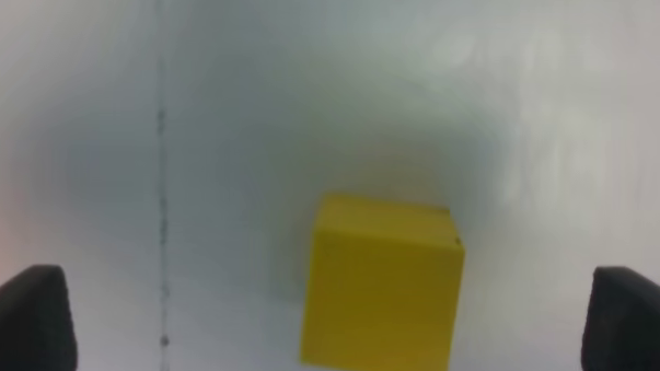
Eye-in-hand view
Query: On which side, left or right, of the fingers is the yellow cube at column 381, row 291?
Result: right
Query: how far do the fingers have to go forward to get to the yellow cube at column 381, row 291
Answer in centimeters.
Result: about 5.3 cm
